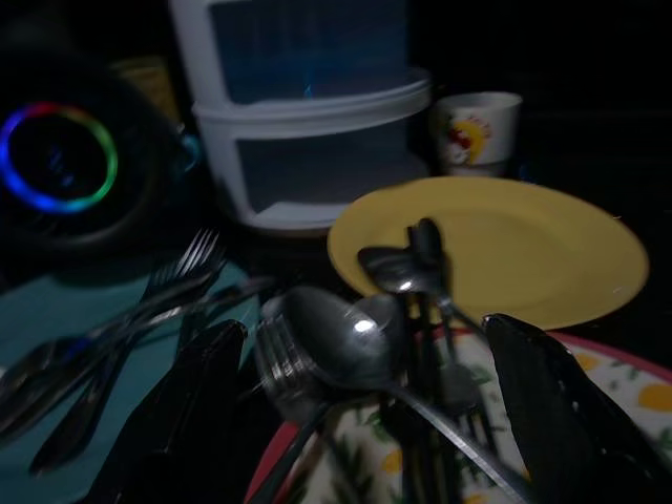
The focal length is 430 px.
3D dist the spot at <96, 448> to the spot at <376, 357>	148 millimeters
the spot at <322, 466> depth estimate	173 millimeters
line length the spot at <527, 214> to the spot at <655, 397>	192 millimeters
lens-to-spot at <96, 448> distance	211 millimeters
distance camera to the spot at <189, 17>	322 millimeters
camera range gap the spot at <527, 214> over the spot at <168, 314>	66 millimeters
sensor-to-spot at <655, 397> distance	192 millimeters
